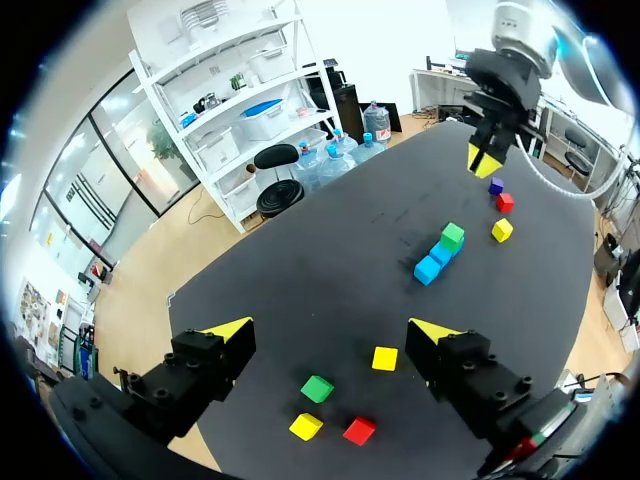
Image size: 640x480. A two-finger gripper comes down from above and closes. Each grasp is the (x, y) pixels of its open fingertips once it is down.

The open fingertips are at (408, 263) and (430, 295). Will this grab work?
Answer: Yes

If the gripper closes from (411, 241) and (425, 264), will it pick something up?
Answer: No

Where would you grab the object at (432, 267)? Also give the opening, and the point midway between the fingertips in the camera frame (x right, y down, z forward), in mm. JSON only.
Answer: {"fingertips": [[409, 259], [442, 289]], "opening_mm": 78, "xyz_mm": [157, 48, 316]}

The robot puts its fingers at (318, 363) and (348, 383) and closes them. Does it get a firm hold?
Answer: No

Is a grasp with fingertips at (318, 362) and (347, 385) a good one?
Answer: No

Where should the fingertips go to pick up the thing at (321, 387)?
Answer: [[306, 378], [334, 399]]

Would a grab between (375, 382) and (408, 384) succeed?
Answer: No

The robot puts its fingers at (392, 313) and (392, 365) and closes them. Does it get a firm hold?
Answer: No

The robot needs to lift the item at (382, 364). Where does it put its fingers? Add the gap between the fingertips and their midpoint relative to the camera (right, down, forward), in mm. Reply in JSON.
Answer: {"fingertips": [[367, 357], [402, 362]], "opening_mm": 51, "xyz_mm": [76, 162, 254]}

